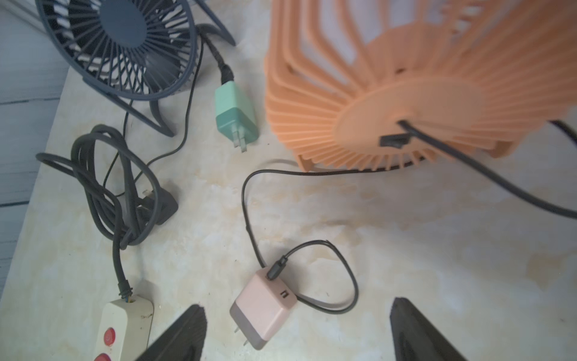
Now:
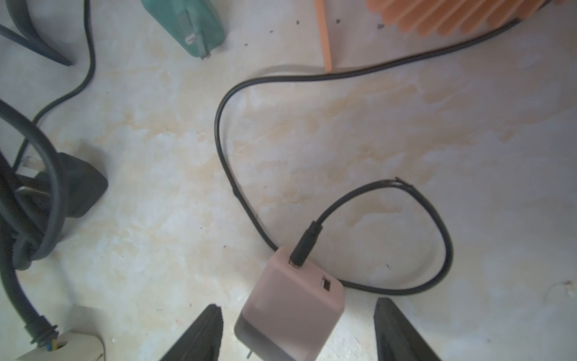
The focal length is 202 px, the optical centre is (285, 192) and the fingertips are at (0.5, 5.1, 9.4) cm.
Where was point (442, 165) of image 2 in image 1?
[366, 237]
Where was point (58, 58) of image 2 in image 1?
[166, 132]
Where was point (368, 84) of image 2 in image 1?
[330, 181]
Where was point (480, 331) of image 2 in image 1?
[376, 350]
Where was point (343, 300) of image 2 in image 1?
[292, 306]
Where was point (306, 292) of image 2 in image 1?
[270, 296]
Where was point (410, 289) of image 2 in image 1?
[336, 311]
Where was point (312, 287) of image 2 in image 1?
[274, 293]
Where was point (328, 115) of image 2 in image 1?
[306, 194]
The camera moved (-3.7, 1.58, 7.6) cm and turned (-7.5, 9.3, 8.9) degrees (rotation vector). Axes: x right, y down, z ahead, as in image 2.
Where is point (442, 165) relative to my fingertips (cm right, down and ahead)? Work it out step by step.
Match in image 1: (366, 237)
Lens distortion: small
Corrected for the turn = (366, 237) rotated by (7.5, -9.3, -8.9) degrees = (333, 199)
Disparity in x = 333 − 442 = -109 px
Pixels from centre = 333 − 285 = 48 px
Depth = (focal length × move right − pixels from centre × move ahead) / disparity = (202 × (-3.7) − 48 × 7.6) / (-109) = (-747.4 − 364.8) / (-109) = -1112.2 / (-109) = 10.2 cm
Right of the camera = (x − centre x) × depth / focal length = (442 − 285) × 10.2 / 202 = 7.9 cm
Down from the camera = (y − centre y) × depth / focal length = (165 − 192) × 10.2 / 202 = -1.4 cm
From the fingertips = (right, down, depth) − fingertips = (7.9, -1.4, 10.2) − (0.5, 5.1, 9.4) = (7.4, -6.5, 0.8) cm
Between the fingers? no
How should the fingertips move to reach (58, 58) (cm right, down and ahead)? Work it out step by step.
Match in image 1: (166, 132)
Lens distortion: small
Corrected for the turn = (166, 132) rotated by (7.5, -9.3, -8.9) degrees = (97, 118)
Disparity in y = 118 − 58 = 60 px
Pixels from centre = 118 − 192 = -74 px
Depth = (focal length × move down − pixels from centre × move ahead) / disparity = (202 × 1.58 − (-74) × 7.6) / 60 = (319.16 − (-562.4)) / 60 = 881.56 / 60 = 14.7 cm
Right of the camera ≈ -16.5 cm
Down from the camera ≈ -9.1 cm
From the fingertips = (right, down, depth) − fingertips = (-16.5, -9.1, 14.7) − (0.5, 5.1, 9.4) = (-17.0, -14.2, 5.3) cm
Between the fingers? no
